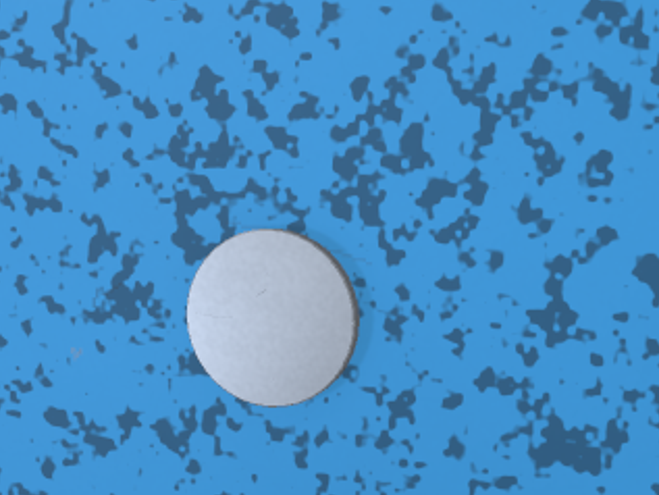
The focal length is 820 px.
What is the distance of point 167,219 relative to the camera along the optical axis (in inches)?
4.10

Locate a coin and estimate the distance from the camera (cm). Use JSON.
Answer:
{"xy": [273, 317], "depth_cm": 9.8}

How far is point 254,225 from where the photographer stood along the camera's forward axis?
0.100 metres

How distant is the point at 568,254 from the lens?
0.088 m

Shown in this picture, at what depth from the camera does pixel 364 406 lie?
0.097 metres

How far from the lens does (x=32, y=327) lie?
11.2cm

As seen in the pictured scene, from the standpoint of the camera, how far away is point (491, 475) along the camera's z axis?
9.2 centimetres

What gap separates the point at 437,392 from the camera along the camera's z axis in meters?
0.094
